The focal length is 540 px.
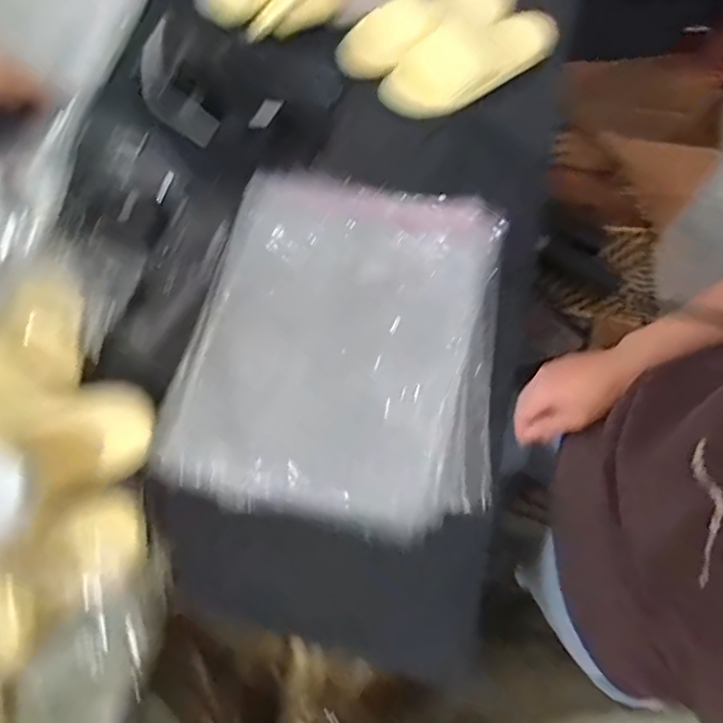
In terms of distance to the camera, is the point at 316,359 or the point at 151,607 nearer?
the point at 151,607

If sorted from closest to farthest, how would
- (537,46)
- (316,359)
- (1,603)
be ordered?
(1,603)
(316,359)
(537,46)

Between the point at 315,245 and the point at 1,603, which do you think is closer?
the point at 1,603

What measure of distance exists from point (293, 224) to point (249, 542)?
1.238 ft

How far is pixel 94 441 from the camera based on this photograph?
0.57m

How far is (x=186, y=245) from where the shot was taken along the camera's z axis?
687 mm

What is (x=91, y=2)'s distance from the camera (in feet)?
2.69

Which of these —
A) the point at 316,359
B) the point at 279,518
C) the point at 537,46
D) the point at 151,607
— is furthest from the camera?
the point at 537,46

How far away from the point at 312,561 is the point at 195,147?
22.16 inches

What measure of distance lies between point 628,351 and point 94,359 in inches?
21.64

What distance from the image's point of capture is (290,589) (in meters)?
0.58

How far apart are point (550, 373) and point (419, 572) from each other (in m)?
0.27

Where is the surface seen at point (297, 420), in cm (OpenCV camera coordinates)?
(-7.5, 6.9, 63.7)

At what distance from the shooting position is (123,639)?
0.51m

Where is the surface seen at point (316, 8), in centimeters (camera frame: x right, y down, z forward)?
(-7.0, -54.2, 83.7)

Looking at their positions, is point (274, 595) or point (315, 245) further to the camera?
point (315, 245)

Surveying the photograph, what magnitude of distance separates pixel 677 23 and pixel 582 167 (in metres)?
0.34

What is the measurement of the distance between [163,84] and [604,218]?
3.459 ft

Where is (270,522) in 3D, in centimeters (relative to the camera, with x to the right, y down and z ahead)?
(-9.9, 17.6, 59.4)

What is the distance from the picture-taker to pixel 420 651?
1.885 ft

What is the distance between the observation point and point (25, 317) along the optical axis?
1.928 feet

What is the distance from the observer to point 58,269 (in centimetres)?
61.5

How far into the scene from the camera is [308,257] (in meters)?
0.68
